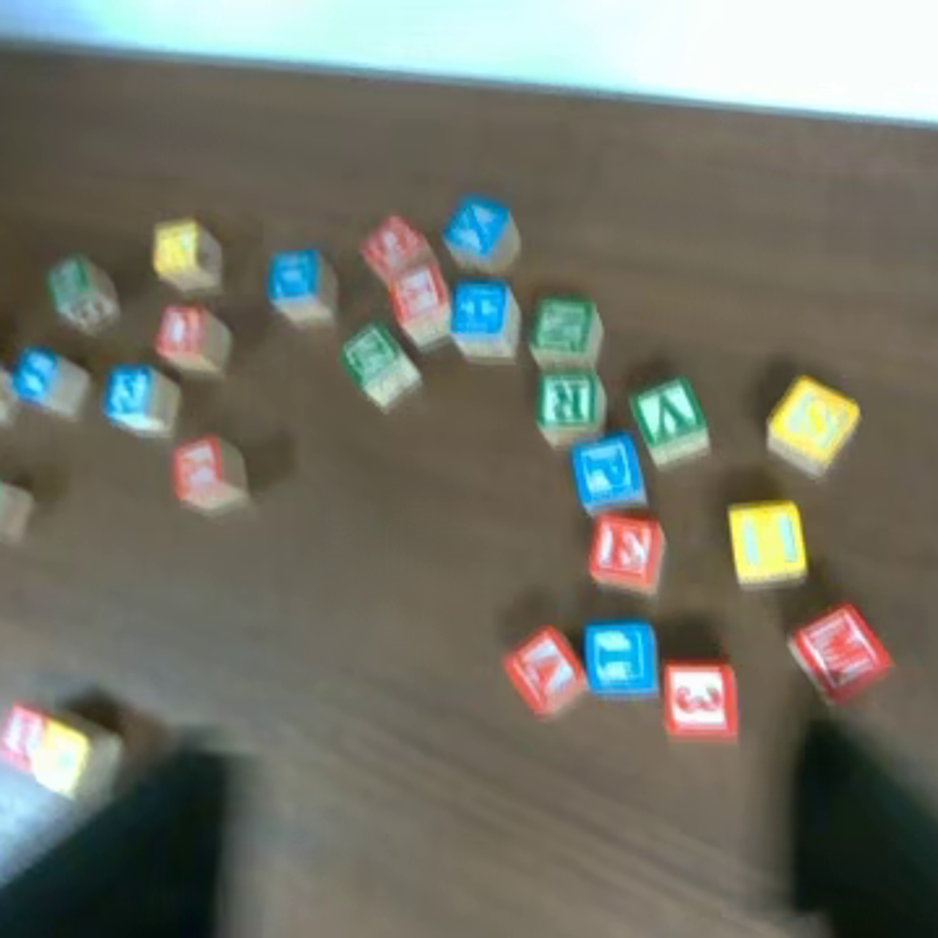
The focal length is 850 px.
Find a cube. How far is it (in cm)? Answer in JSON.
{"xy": [769, 551], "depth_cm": 38.6}
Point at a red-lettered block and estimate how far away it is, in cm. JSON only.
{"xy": [840, 652], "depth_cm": 36.6}
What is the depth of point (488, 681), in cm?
44.0
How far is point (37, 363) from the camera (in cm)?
55.3
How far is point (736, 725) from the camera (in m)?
0.398
